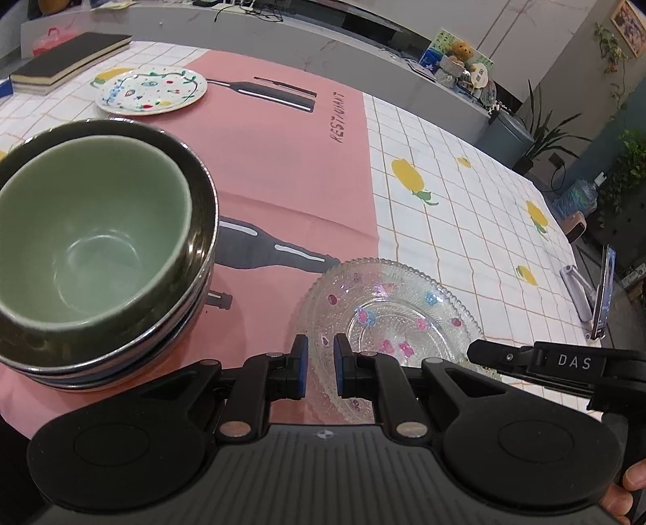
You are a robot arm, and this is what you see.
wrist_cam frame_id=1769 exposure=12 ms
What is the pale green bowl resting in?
It is resting inside a shiny metal bowl at the top of a stack.
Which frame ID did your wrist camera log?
Frame ID 1769
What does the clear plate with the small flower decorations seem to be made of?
It seems to be made of clear glass or a glass-like plastic.
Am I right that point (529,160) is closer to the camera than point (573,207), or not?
yes
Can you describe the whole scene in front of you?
I see a table covered with a white grid-patterned cloth with lemon prints and a pink section showing dark bottles. Stacked bowls, plates and a dark notebook are on it, and my black gripper is in the foreground. Behind the table are a grey ledge, some plants and a few household items.
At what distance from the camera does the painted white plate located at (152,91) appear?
0.3 m
